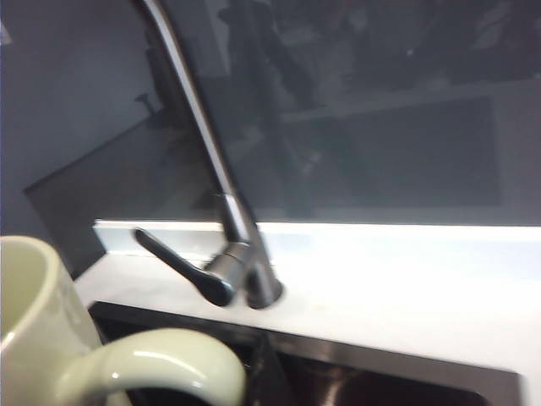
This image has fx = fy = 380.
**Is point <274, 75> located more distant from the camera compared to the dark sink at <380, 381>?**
Yes.

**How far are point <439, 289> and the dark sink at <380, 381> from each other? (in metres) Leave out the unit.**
0.123

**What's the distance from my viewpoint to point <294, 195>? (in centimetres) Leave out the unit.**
45.3

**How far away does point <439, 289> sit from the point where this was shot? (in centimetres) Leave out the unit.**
39.1

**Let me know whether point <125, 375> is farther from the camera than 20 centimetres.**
No.

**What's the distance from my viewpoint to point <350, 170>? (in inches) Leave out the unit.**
16.0

